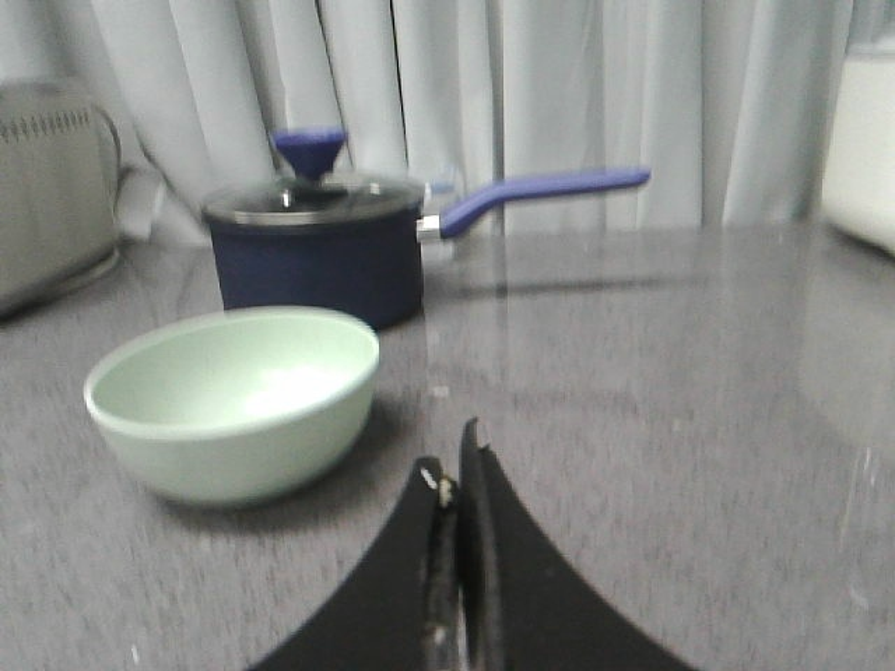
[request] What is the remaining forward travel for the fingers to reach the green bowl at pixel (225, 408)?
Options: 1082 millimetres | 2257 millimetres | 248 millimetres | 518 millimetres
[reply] 248 millimetres
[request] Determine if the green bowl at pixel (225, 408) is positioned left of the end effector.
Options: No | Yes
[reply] Yes
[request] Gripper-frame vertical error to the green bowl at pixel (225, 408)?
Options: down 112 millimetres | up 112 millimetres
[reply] down 112 millimetres
